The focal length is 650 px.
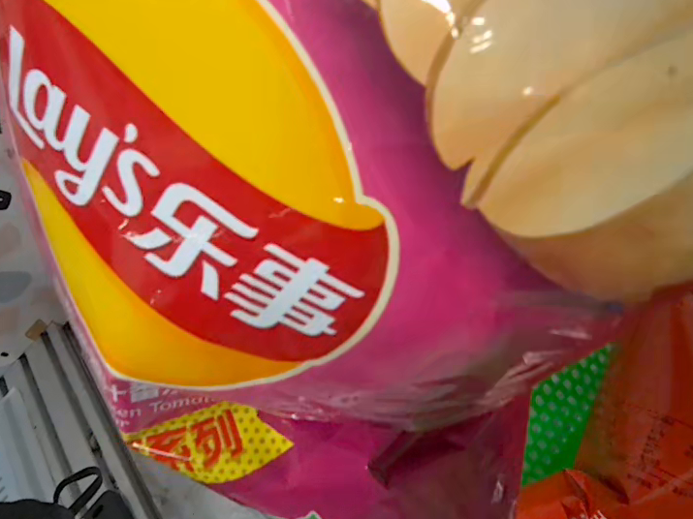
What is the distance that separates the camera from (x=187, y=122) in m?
0.09

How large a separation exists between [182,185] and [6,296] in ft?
2.07

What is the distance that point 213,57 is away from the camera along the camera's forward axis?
8.5 cm

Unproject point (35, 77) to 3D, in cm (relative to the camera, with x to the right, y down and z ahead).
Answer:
(-4.7, -2.6, 9.6)

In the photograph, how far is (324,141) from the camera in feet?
0.28

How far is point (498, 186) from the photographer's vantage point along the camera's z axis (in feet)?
0.26

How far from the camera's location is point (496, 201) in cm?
8.1

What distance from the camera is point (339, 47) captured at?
81 millimetres

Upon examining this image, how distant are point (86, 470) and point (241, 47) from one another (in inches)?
20.97

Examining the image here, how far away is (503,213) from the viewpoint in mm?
82

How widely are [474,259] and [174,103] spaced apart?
0.04 meters

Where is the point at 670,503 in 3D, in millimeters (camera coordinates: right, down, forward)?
(136, 95, 286)

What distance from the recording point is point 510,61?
0.244 ft

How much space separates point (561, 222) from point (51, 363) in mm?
659

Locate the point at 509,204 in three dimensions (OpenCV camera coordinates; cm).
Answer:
(2.0, -0.7, 8.1)

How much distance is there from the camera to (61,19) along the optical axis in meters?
0.09
